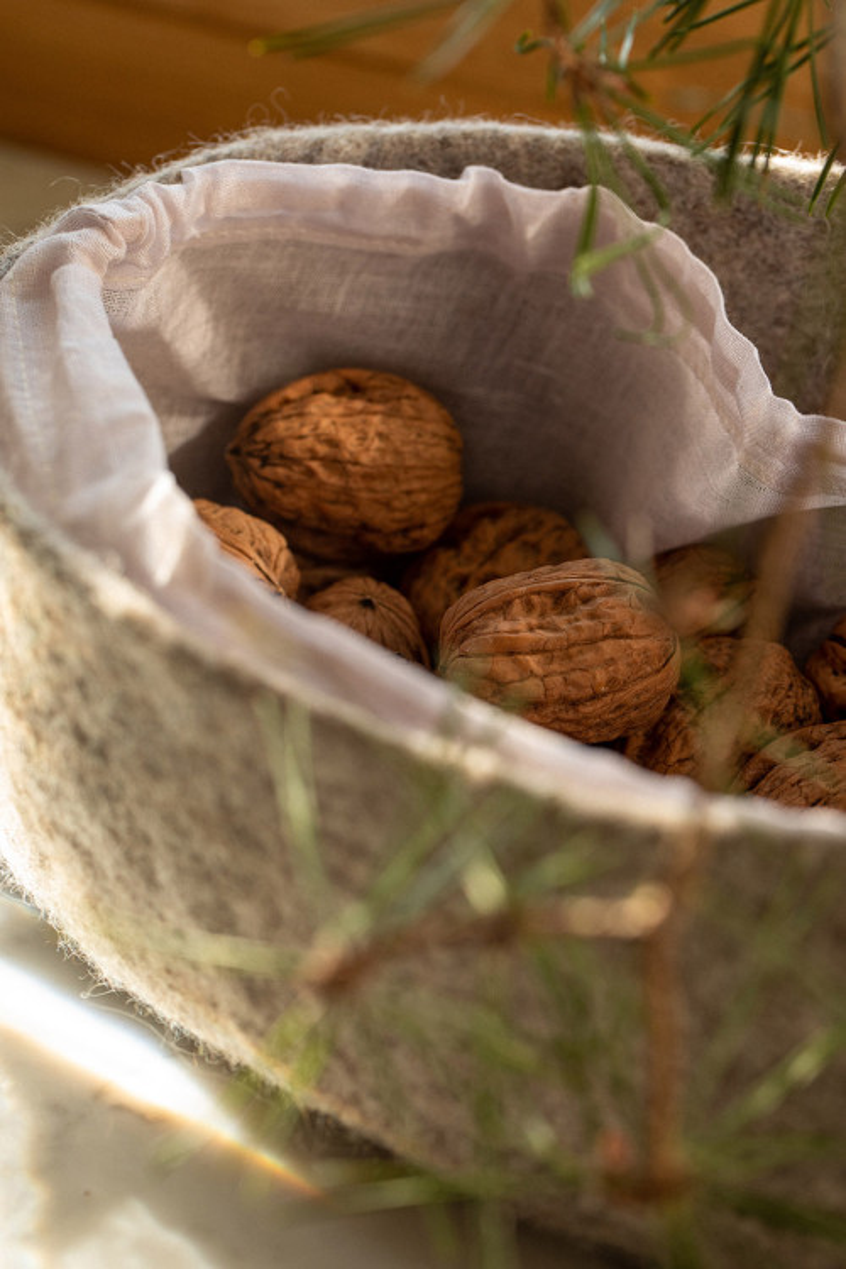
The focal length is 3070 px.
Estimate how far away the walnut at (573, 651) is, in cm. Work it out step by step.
Opposite edges: (437, 651), (679, 651)
Actual size ≈ 3.9 cm
Size in pixels = 679 − 437 = 242 px
Depth = focal length × actual size ÷ size in pixels = 3070 × 3.9 ÷ 242 = 49.5 cm
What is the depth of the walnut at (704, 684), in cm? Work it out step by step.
Opposite edges: (658, 721), (821, 720)
Actual size ≈ 2.7 cm
Size in pixels = √((821 − 658)² + (721 − 720)²) = 163 px
Depth = focal length × actual size ÷ size in pixels = 3070 × 2.7 ÷ 163 = 50.9 cm
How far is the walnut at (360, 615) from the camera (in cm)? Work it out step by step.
Opposite edges: (306, 601), (429, 664)
Actual size ≈ 2.4 cm
Size in pixels = √((429 − 306)² + (664 − 601)²) = 138 px
Depth = focal length × actual size ÷ size in pixels = 3070 × 2.4 ÷ 138 = 53.4 cm
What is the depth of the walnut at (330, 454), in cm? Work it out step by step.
Opposite edges: (226, 461), (463, 461)
Actual size ≈ 4.1 cm
Size in pixels = 463 − 226 = 237 px
Depth = focal length × actual size ÷ size in pixels = 3070 × 4.1 ÷ 237 = 53.1 cm
